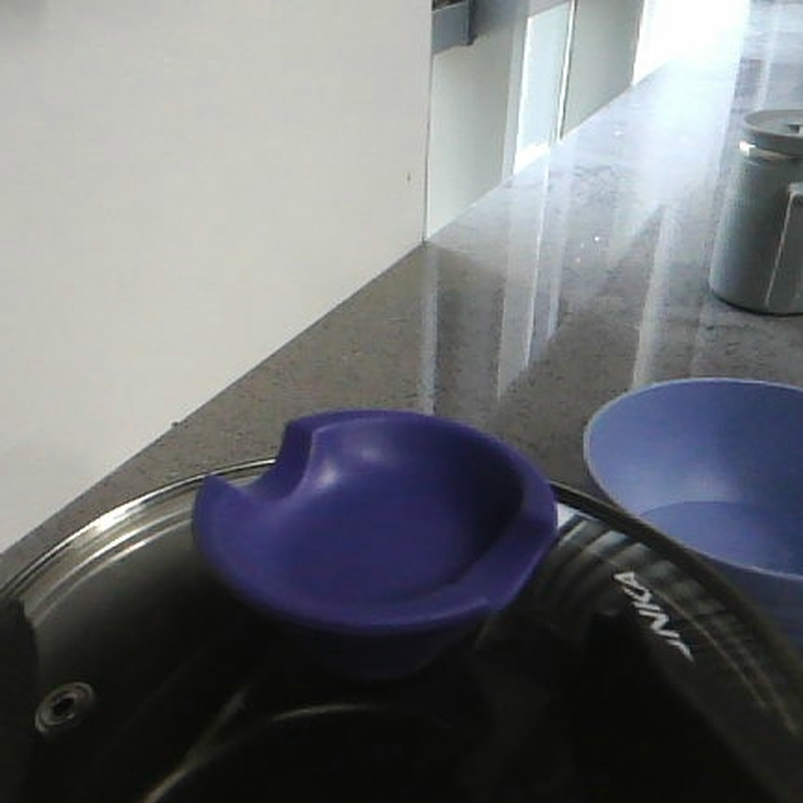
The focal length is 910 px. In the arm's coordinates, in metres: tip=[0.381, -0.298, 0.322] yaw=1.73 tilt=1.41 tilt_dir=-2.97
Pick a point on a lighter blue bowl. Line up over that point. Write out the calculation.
Lighter blue bowl: at (777, 482)
Spot straight below the gripper: below the picture
Offset right in the picture ≈ 0.217 m
Offset up in the picture ≈ 0.284 m
Picture right, in the arm's axes = (cos(yaw), sin(yaw)) = (cos(1.73), sin(1.73)) = (-0.159, 0.987)
Picture up, in the arm's axes = (-sin(yaw), cos(yaw)) = (-0.987, -0.159)
Move = offset right · picture right + offset up · picture up = 0.217 · (-0.159, 0.987) + 0.284 · (-0.987, -0.159) = (-0.315, 0.169) m
Target = tip + move = (0.381, -0.298) + (-0.315, 0.169) = (0.066, -0.129) m
Length of the move = √((-0.315)² + 0.169²) = 0.357 m
Lined up to begin with (within 0.02 m)? 0.357 ≥ 0.02, so no
